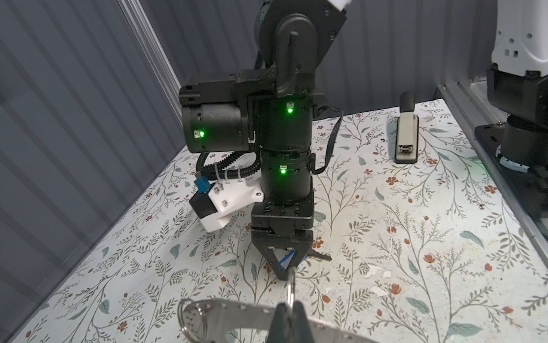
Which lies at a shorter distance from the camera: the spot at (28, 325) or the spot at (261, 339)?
The spot at (261, 339)
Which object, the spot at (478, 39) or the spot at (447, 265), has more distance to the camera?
The spot at (478, 39)
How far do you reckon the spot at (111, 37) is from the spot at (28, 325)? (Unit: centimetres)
57.6cm
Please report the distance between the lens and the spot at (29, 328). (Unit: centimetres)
41.1cm
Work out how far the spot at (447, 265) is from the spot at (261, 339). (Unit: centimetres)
22.8cm
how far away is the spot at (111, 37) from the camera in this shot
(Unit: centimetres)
64.0cm
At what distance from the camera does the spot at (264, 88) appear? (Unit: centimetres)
22.2cm
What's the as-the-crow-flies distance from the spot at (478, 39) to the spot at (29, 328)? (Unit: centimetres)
97.4cm
